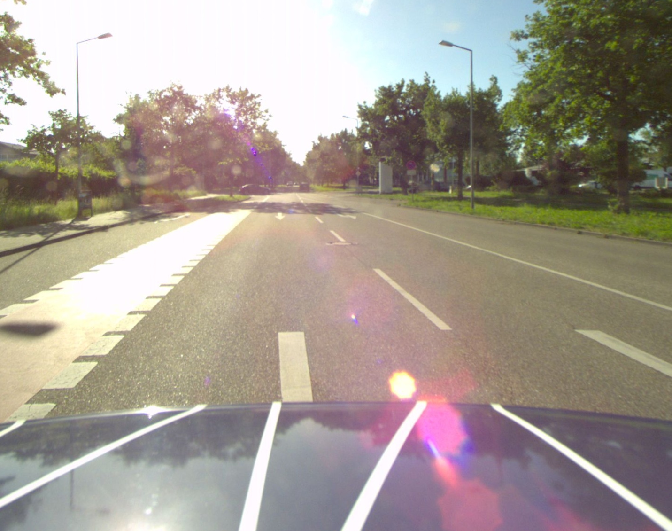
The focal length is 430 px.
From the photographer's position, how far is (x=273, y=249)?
10613 millimetres

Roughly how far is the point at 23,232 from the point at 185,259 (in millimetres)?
8524

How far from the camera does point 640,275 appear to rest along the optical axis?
28.9 ft

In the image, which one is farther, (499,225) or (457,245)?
(499,225)

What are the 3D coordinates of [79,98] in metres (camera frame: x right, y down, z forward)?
(-12.04, -7.65, 17.55)

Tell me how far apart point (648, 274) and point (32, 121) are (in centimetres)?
2505

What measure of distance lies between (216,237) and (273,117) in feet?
91.0

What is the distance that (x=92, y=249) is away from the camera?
35.9 feet

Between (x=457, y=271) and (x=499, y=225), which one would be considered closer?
(x=457, y=271)

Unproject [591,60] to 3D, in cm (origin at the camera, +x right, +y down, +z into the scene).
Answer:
(761, -619, 1317)

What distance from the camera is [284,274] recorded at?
7892mm

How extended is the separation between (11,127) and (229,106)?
23.6 m

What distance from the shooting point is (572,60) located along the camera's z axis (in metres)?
14.3

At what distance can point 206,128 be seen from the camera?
119ft

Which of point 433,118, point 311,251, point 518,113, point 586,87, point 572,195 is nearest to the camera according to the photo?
point 311,251

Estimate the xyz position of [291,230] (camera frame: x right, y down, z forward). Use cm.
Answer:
(-159, -123, 1457)

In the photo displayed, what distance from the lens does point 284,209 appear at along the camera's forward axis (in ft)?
82.0

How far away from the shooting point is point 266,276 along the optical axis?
7736mm

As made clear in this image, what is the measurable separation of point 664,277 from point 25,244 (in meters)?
14.9

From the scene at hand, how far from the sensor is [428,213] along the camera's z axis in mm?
23724

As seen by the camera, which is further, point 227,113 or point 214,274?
point 227,113

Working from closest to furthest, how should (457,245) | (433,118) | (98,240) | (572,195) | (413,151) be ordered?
(457,245) → (98,240) → (433,118) → (572,195) → (413,151)

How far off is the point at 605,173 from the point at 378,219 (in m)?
18.7
